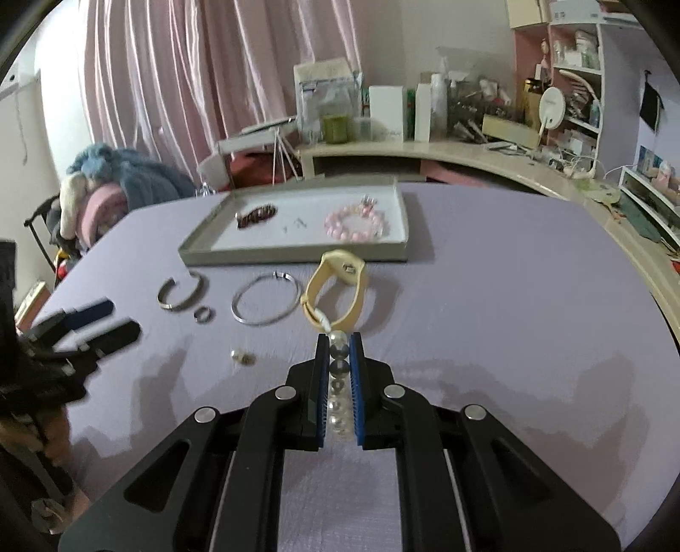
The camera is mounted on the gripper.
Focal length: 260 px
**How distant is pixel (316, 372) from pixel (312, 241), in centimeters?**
25.6

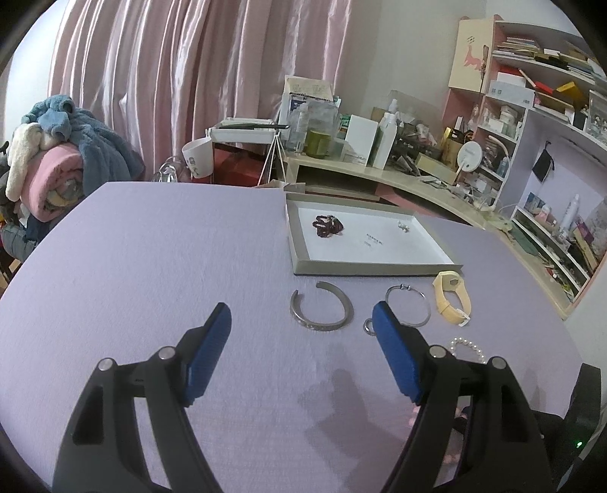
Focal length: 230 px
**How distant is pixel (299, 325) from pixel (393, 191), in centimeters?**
75.4

